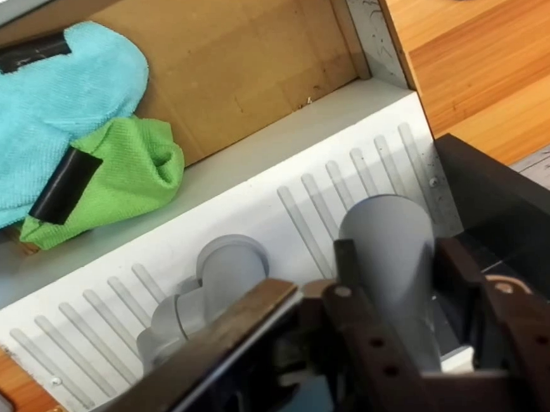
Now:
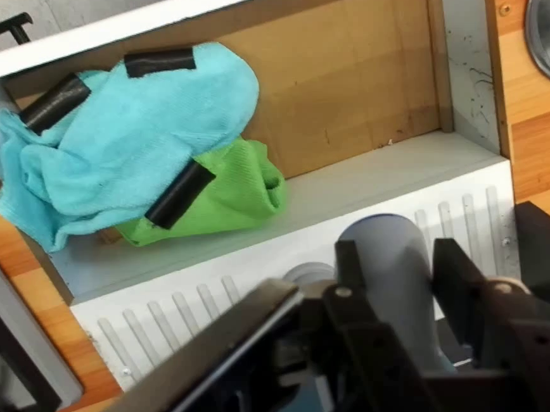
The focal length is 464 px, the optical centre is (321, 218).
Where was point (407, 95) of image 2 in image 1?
[313, 47]
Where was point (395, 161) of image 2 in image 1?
[309, 117]
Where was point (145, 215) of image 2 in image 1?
[29, 213]
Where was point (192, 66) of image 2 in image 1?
[67, 50]
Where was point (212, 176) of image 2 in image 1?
[98, 160]
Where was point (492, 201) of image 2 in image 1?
[407, 140]
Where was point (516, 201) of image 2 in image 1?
[435, 136]
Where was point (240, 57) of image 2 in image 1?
[119, 33]
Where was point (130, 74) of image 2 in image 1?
[2, 70]
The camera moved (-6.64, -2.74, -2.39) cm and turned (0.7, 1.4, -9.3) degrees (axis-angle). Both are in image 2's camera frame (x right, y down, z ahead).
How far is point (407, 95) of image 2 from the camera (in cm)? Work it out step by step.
Match in image 1: (313, 47)
Lens distortion: small
With the camera's turn undone = (313, 47) rotated by (-0.7, -1.4, 9.3) degrees = (329, 53)
Disparity in x = 329 - 407 = -78 px
Pixels from centre = 329 - 321 = 8 px
Depth = (focal length * move right - pixels from centre * move ahead) / disparity = (464 * (-6.64) - 8 * (-2.39)) / (-78) = (-3080.96 - (-19.12)) / (-78) = -3061.84 / (-78) = 39.3 cm
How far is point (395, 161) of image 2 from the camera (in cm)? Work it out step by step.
Match in image 1: (309, 117)
Lens distortion: small
With the camera's turn undone = (309, 117) rotated by (-0.7, -1.4, 9.3) degrees = (314, 121)
Disparity in x = 314 - 395 = -81 px
Pixels from centre = 314 - 321 = -7 px
Depth = (focal length * move right - pixels from centre * move ahead) / disparity = (464 * (-6.64) - (-7) * (-2.39)) / (-81) = (-3080.96 - 16.73) / (-81) = -3097.69 / (-81) = 38.2 cm
